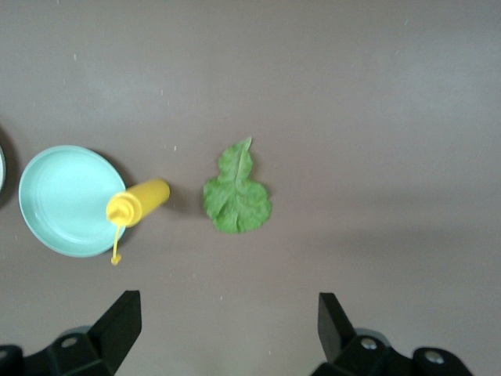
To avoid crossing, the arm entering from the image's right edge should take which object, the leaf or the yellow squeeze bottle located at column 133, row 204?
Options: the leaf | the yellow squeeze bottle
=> the leaf
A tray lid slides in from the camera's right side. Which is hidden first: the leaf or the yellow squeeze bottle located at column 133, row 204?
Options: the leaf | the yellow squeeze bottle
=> the leaf
